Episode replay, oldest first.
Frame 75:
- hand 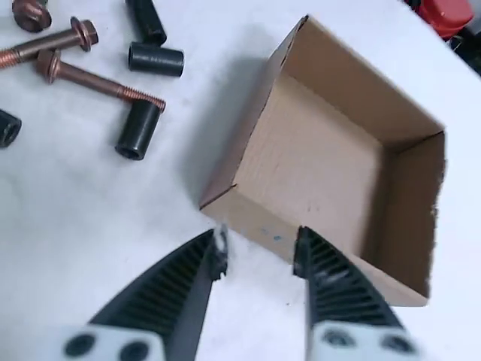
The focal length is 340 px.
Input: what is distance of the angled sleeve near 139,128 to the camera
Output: 19.8cm.
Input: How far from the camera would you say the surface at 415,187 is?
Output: 28.0cm.
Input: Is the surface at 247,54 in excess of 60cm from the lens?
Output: Nope.
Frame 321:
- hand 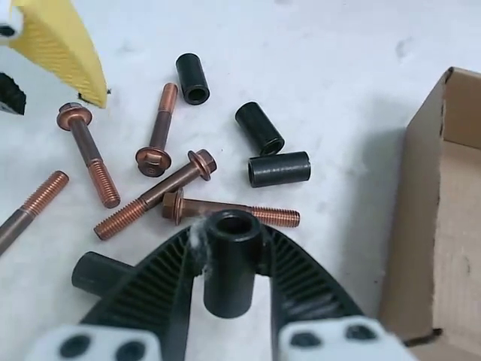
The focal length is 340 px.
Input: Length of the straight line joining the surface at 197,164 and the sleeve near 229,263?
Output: 9.7cm.
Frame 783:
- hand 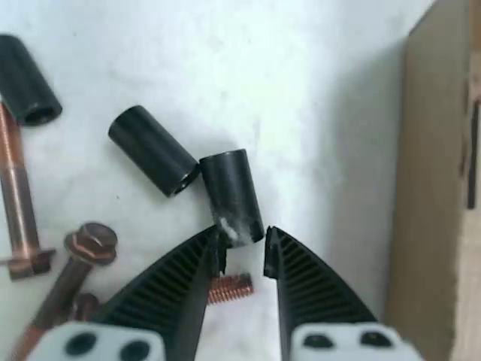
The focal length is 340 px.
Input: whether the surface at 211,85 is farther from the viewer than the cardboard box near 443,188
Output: Yep.
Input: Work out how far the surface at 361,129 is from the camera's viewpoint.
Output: 16.9cm.
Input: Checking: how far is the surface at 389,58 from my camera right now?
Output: 16.7cm.
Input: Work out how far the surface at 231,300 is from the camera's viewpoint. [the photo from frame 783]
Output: 16.3cm.
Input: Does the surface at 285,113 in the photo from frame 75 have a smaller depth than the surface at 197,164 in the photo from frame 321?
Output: Nope.
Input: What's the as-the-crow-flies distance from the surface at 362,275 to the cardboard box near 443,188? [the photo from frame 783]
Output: 6.4cm.
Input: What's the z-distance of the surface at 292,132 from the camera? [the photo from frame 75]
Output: 27.0cm.
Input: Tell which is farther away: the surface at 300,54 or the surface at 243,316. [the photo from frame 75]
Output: The surface at 300,54.
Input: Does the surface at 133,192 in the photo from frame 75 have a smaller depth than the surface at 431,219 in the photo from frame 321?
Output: Nope.
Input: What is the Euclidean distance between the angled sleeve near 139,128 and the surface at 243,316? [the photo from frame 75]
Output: 13.7cm.
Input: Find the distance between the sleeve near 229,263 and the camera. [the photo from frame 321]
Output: 11.8cm.
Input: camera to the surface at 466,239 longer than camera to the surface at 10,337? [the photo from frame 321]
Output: Yep.
